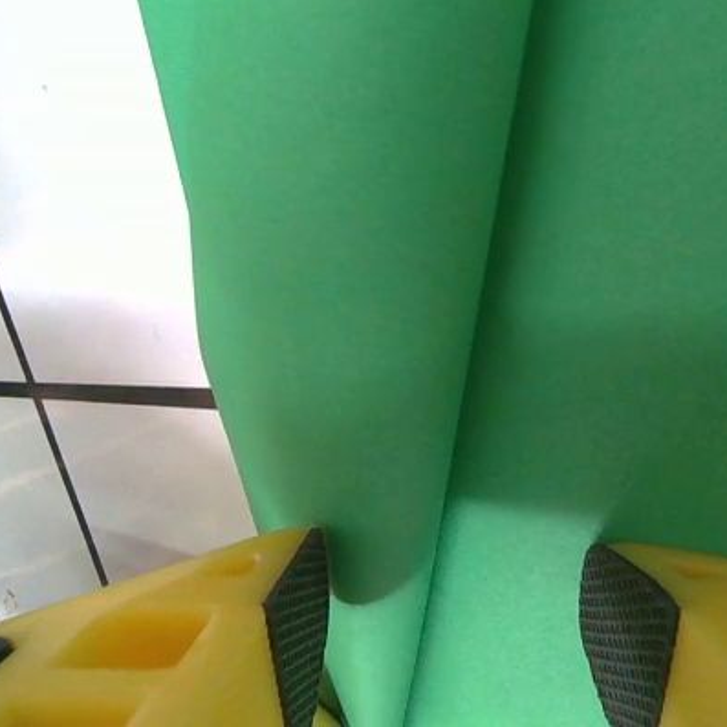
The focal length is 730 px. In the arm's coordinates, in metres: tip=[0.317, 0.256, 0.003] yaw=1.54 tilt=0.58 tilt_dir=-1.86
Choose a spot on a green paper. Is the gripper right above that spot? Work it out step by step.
Green paper: pixel (711, 368)
Going straight down, the gripper lands at: (473, 562)
Offset right in the picture: about 0.028 m
Offset up in the picture: about 0.034 m
Picture right, in the arm's axes = (cos(yaw), sin(yaw)) = (cos(1.54), sin(1.54)) = (0.031, 1.000)
Picture up, in the arm's axes = (-sin(yaw), cos(yaw)) = (-1.000, 0.031)
Move = offset right * picture right + offset up * picture up = 0.028 * (0.031, 1.000) + 0.034 * (-1.000, 0.031) = (-0.033, 0.029) m
New position = tip + move = (0.317, 0.256) + (-0.033, 0.029) = (0.284, 0.285) m
Distance to move = sqrt((-0.033)^2 + 0.029^2) = 0.044 m
Lined up (within 0.02 m)? 0.044 >= 0.02, so no
